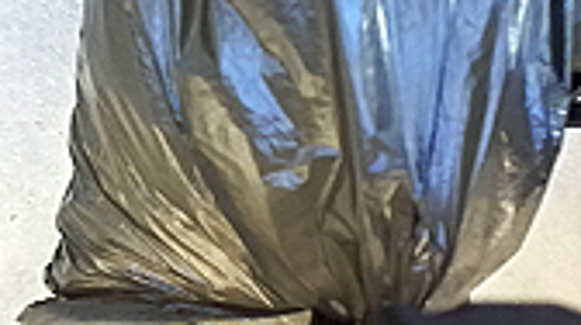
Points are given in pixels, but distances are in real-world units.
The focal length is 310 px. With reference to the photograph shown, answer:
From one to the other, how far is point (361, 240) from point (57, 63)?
487 millimetres

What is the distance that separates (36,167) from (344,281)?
0.495 metres

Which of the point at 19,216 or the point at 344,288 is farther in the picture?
the point at 19,216

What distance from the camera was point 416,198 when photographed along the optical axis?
120 millimetres

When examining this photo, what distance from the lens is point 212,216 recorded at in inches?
5.12

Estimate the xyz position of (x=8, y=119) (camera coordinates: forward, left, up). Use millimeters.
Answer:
(424, 381, 59)

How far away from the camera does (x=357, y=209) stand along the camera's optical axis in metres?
0.123

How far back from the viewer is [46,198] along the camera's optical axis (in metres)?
0.451

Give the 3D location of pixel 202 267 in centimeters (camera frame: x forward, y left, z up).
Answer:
(13.7, 3.9, -4.6)

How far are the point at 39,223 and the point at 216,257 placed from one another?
461mm

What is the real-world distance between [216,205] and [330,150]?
5.2cm

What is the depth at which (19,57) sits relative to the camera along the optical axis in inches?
16.26

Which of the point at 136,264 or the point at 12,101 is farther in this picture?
the point at 12,101

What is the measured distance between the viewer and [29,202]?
44.7 centimetres

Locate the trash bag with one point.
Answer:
(285, 181)

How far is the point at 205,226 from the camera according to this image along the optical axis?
5.18 inches

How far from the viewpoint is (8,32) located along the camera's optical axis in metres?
0.404

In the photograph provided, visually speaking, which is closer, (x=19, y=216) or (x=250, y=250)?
(x=250, y=250)
